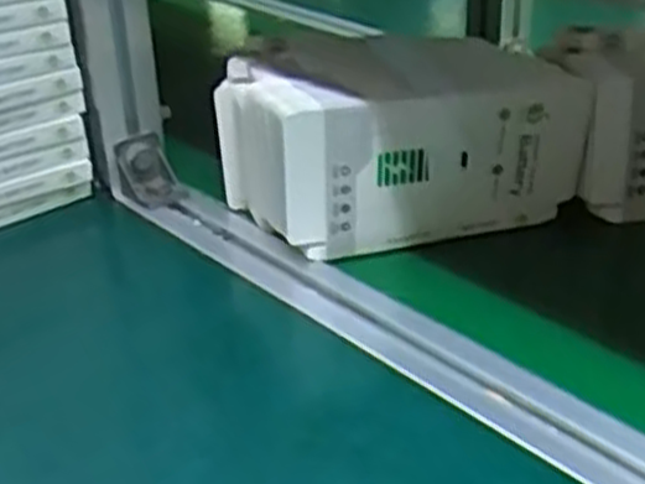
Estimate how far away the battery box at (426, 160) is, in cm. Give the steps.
Opposite edges: (219, 146), (585, 146)
Physical span ≈ 21.3 cm
Span in pixels = 585 - 219 = 366 px
Focal length ≈ 940 px
Distance = focal length * physical span / span in pixels = 940 * 21.3 / 366 = 54.7 cm
